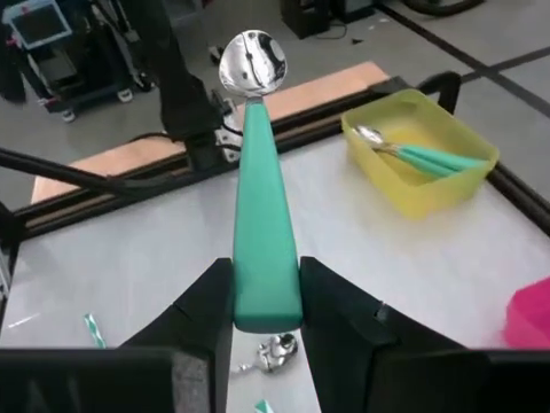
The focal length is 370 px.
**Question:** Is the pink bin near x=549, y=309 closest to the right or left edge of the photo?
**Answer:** right

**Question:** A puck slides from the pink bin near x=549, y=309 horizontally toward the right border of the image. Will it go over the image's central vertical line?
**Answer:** no

